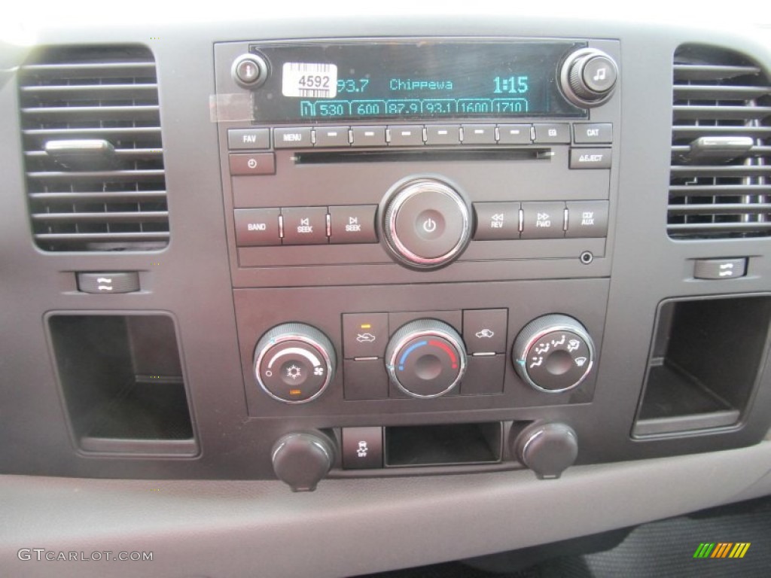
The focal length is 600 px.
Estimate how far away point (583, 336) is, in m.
0.306
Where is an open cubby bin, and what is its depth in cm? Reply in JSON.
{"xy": [123, 383], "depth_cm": 37.4}
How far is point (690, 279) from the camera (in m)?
0.324
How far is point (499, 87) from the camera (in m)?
0.288
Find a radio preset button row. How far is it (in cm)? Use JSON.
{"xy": [422, 135], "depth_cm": 28.4}
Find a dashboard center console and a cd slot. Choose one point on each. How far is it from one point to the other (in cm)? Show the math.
Dashboard center console: pixel (419, 226), depth ≈ 28.1 cm
Cd slot: pixel (420, 156), depth ≈ 29.0 cm
Offset across the image ≈ 3.5 cm
Depth offset = 29.0 - 28.1 = 0.9 cm
Distance = √(offset across the image² + depth offset²) = √(3.5² + 0.9²) = 3.6 cm
